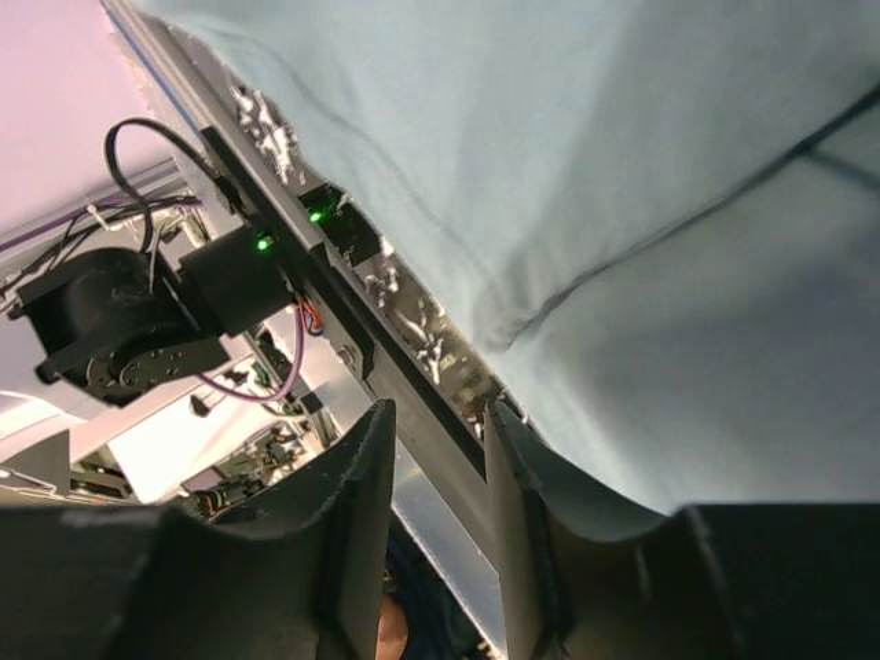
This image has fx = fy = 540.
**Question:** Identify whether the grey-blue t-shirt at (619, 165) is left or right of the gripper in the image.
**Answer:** right

